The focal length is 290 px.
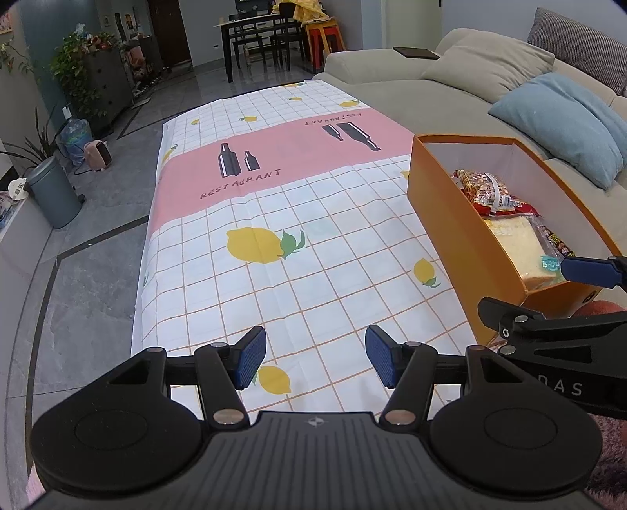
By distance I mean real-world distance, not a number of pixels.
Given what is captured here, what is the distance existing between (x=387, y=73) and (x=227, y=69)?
2.635 metres

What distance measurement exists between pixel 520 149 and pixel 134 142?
254.0cm

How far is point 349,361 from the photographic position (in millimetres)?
305

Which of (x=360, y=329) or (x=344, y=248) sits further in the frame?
(x=344, y=248)

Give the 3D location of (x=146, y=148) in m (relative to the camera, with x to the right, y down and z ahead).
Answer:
(-1.241, -0.840, 1.781)

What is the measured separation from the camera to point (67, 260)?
1072mm

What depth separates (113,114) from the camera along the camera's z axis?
2324 millimetres

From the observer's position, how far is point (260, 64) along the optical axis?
3.354 meters

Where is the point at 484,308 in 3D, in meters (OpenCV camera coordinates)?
(0.109, 0.029, 0.164)

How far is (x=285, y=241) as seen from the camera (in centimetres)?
43.3

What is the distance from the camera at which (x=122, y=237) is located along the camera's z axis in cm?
112.2

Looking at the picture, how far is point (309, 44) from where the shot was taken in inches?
93.62

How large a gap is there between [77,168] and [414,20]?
3.388m

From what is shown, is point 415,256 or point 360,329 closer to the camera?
point 360,329

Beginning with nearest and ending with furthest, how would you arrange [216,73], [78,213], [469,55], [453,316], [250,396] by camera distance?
[250,396], [453,316], [469,55], [78,213], [216,73]

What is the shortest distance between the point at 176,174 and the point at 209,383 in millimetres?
661

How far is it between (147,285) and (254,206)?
0.740 feet

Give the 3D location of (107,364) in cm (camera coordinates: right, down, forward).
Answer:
(-66.5, 32.8, 72.4)

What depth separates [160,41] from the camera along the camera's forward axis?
368.2cm

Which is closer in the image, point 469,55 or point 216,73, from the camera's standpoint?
point 469,55

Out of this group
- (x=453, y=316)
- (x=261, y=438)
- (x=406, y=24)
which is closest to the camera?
(x=261, y=438)

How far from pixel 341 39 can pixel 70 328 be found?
10.242 feet

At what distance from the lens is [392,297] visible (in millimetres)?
353
